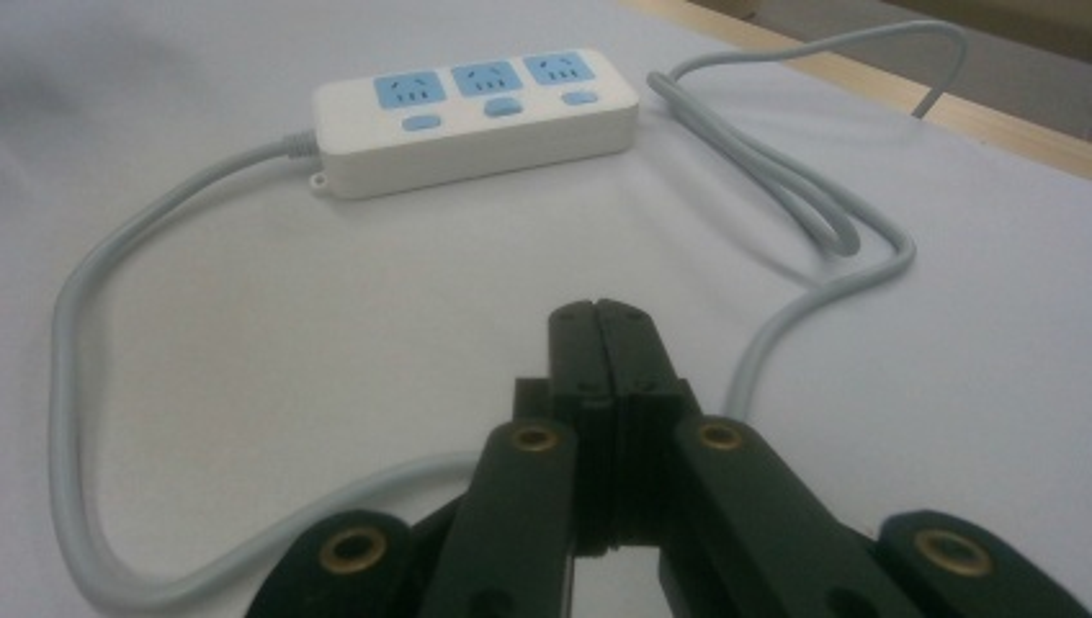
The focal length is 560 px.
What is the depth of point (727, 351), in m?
0.228
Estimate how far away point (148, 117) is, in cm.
32.5
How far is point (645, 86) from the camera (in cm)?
36.4
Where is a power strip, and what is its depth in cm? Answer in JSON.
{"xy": [426, 127], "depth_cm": 27.3}
